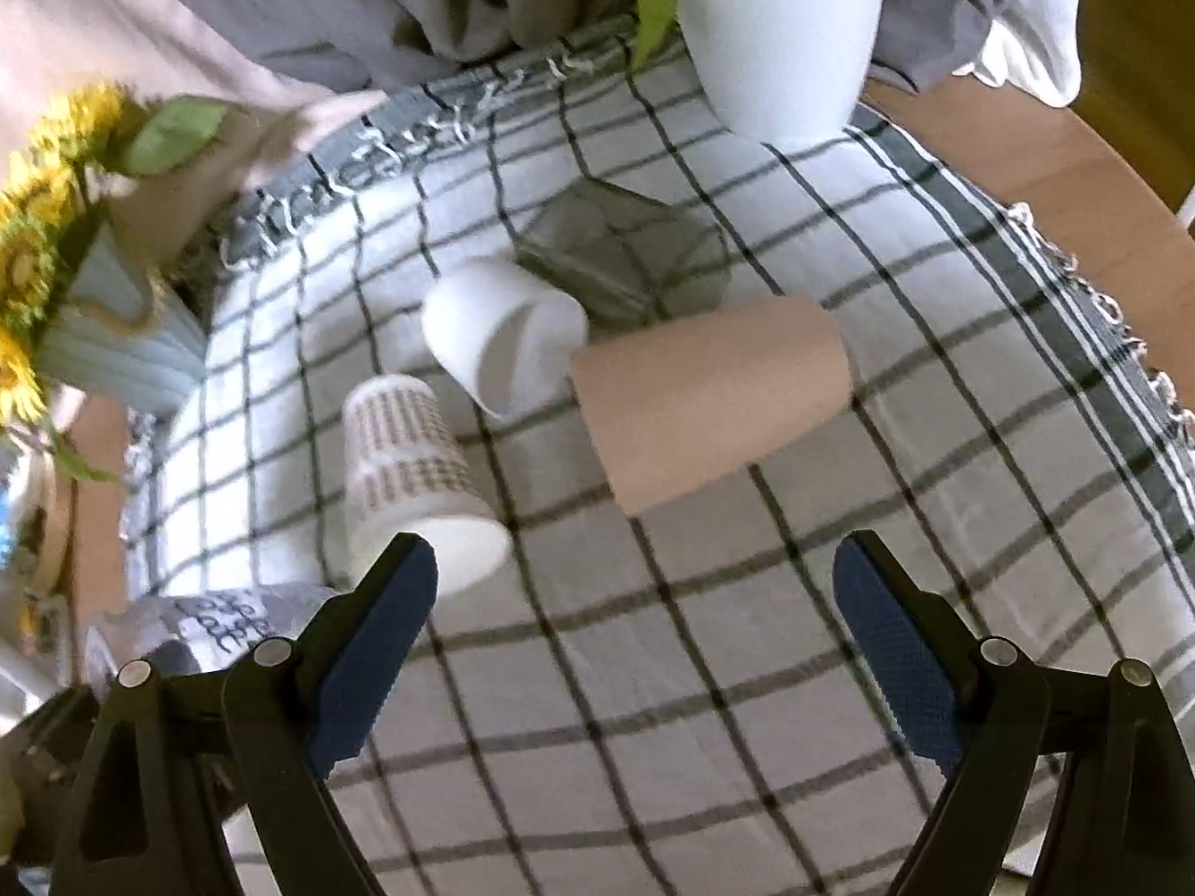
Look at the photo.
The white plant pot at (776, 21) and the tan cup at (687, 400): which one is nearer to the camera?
The tan cup
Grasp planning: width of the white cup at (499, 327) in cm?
8 centimetres
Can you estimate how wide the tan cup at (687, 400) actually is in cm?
6 centimetres
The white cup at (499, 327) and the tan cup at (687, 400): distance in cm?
9 centimetres
